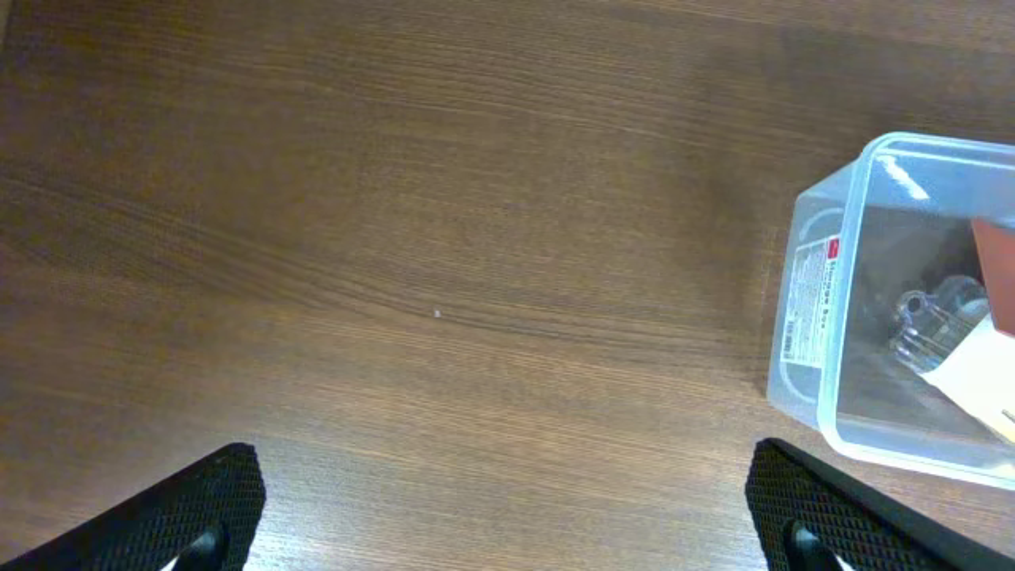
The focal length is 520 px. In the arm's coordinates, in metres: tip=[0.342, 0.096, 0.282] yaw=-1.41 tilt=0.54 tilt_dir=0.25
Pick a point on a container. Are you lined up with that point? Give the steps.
Container: pixel (879, 245)
Where the gripper would land: (527, 363)
Error right in the image ≈ 0.261 m
Error up in the image ≈ 0.092 m
Image right, in the arm's axes = (cos(yaw), sin(yaw)) = (cos(-1.41), sin(-1.41)) = (0.160, -0.987)
Image up, in the arm's axes = (-sin(yaw), cos(yaw)) = (0.987, 0.160)
Move = error right · image right + error up · image up = 0.261 · (0.160, -0.987) + 0.092 · (0.987, 0.160) = (0.133, -0.243) m
Goal = tip + move = (0.342, 0.096) + (0.133, -0.243) = (0.475, -0.147) m
Length of the move = √(0.133² + (-0.243)²) = 0.277 m
Lined up (within 0.02 m)? 0.277 ≥ 0.02, so no
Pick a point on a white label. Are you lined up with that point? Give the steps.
White label: pixel (815, 259)
Where the gripper would land: (527, 363)
Error right in the image ≈ 0.182 m
Error up in the image ≈ 0.073 m
Image right, in the arm's axes = (cos(yaw), sin(yaw)) = (cos(-1.41), sin(-1.41)) = (0.160, -0.987)
Image up, in the arm's axes = (-sin(yaw), cos(yaw)) = (0.987, 0.160)
Move = error right · image right + error up · image up = 0.182 · (0.160, -0.987) + 0.073 · (0.987, 0.160) = (0.101, -0.168) m
Goal = tip + move = (0.342, 0.096) + (0.101, -0.168) = (0.443, -0.072) m
Length of the move = √(0.101² + (-0.168)²) = 0.196 m
Lined up (within 0.02 m)? 0.196 ≥ 0.02, so no
